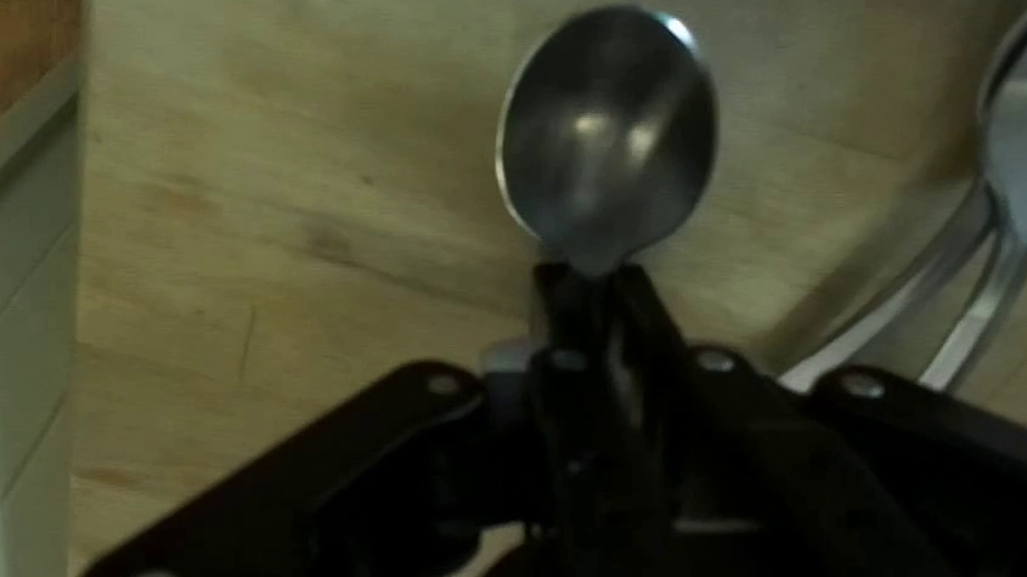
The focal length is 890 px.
How wide do my fingers need to spread to hold the silver spoon?

39 millimetres, roughly.

I want to know how far the silver spoon is from the camera.

It's 149 millimetres away.

